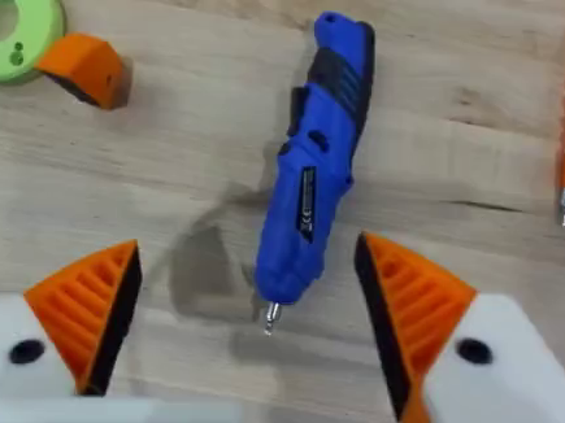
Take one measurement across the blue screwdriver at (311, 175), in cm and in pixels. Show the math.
Real size ~ 5.4 cm
Opposite edges: (278, 168), (351, 184)
Apparent size = sqrt((351 - 278)**2 + (184 - 168)**2) = 75 px
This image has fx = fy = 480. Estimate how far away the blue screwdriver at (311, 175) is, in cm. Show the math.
Distance = focal length * real size / apparent size = 480 * 5.4 / 75 = 34.6 cm
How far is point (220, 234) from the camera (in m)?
0.361
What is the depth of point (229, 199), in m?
0.360
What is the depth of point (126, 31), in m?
0.357
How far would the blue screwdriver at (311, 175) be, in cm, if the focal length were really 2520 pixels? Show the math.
Distance = focal length * real size / apparent size = 2520 * 5.4 / 75 = 181.4 cm
